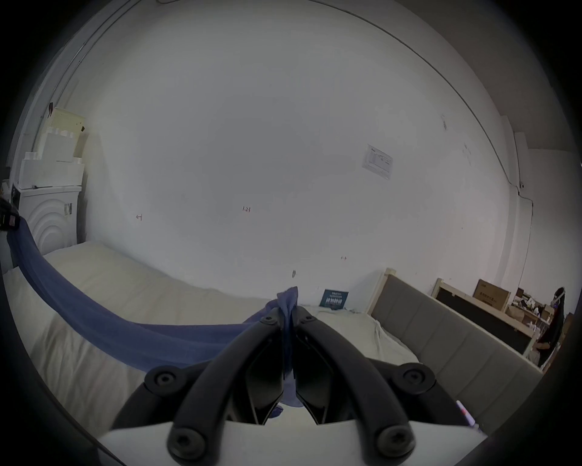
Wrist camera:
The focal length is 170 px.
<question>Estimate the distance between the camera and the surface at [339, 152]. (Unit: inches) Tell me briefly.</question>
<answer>The surface at [339, 152] is at a depth of 34.5 inches.</answer>
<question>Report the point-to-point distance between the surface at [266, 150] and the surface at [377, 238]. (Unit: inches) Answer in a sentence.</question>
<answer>The actual distance between the surface at [266, 150] and the surface at [377, 238] is close to 32.8 inches.</answer>
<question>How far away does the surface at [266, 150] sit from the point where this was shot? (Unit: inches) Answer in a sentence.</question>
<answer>Measured from the camera, the surface at [266, 150] is 31.9 inches away.</answer>
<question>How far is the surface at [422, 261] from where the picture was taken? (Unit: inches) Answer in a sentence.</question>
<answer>Relative to the camera, the surface at [422, 261] sits at a depth of 44.3 inches.</answer>
